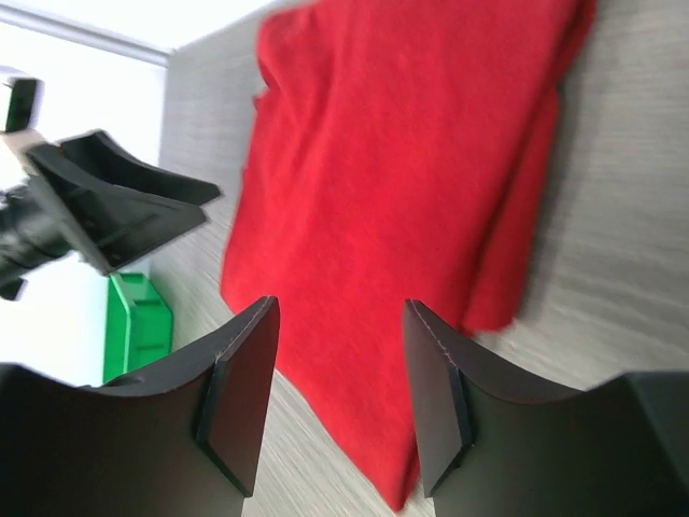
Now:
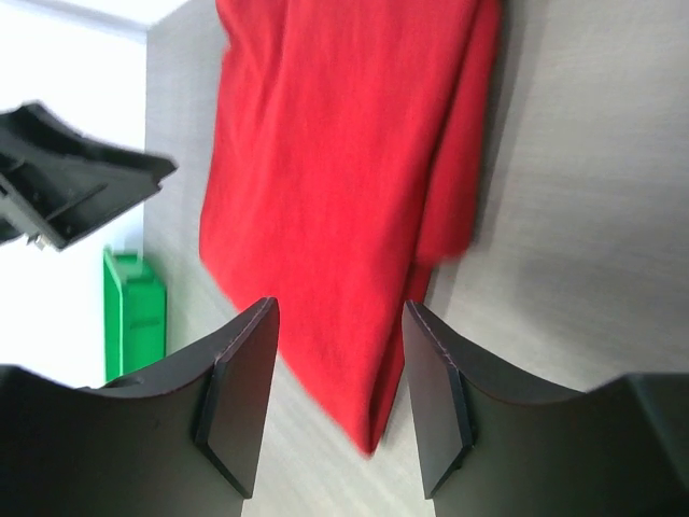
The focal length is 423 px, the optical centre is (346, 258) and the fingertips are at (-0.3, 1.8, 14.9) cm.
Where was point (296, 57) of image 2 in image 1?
[343, 117]
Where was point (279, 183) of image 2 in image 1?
[317, 234]
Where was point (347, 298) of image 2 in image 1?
[388, 356]
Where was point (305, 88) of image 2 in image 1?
[352, 148]
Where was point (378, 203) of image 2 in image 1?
[426, 267]
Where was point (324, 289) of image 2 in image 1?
[363, 342]
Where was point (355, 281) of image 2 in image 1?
[397, 340]
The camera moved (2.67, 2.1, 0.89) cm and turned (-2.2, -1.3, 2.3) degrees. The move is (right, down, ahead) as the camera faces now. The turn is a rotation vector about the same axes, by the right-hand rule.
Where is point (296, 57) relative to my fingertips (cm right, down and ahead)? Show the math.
Same point in image 1: (343, 117)
Lens distortion: small
With the camera's turn undone = (343, 117) rotated by (2.2, 1.3, -2.3) degrees = (347, 99)
Parallax in x = 347 - 296 = 51 px
Pixels from centre = 347 - 346 = 1 px
Depth = (focal length × move right - pixels from centre × move ahead) / parallax = (423 × 2.67 - 1 × 0.89) / 51 = (1129.41 - 0.89) / 51 = 1128.52 / 51 = 22.1 cm
Right of the camera = (x - centre x) × depth / focal length = (296 - 346) × 22.1 / 423 = -2.6 cm
Down from the camera = (y - centre y) × depth / focal length = (57 - 258) × 22.1 / 423 = -10.5 cm
Offset = (right, down, depth) - fingertips = (-2.6, -10.5, 22.1) - (-0.3, 1.8, 14.9) = (-2.3, -12.3, 7.2) cm
If I closed now, would that point be between the fingertips? no
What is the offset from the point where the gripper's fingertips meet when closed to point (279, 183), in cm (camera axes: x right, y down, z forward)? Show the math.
Same point in image 1: (317, 234)
Lens distortion: small
With the camera's turn undone = (317, 234) rotated by (2.2, 1.3, -2.3) degrees = (325, 219)
Parallax in x = 325 - 279 = 46 px
Pixels from centre = 325 - 346 = -21 px
Depth = (focal length × move right - pixels from centre × move ahead) / parallax = (423 × 2.67 - (-21) × 0.89) / 46 = (1129.41 - (-18.69)) / 46 = 1148.1 / 46 = 25.0 cm
Right of the camera = (x - centre x) × depth / focal length = (279 - 346) × 25.0 / 423 = -4.0 cm
Down from the camera = (y - centre y) × depth / focal length = (183 - 258) × 25.0 / 423 = -4.4 cm
Offset = (right, down, depth) - fingertips = (-4.0, -4.4, 25.0) - (-0.3, 1.8, 14.9) = (-3.7, -6.2, 10.1) cm
If I closed now, would that point be between the fingertips? no
